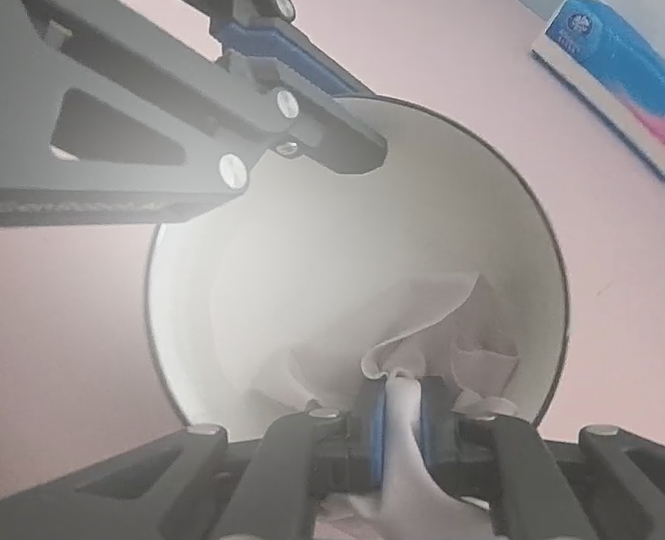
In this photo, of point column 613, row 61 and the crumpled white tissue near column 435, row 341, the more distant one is point column 613, row 61.
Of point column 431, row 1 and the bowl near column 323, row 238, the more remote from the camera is point column 431, row 1.
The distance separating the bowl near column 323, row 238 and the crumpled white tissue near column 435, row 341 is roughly 4.2 cm.
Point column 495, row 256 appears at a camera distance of 14.7 cm.
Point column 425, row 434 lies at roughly 10.8 cm from the camera.
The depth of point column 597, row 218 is 30.8 cm.
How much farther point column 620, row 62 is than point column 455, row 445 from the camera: 25.9 cm.
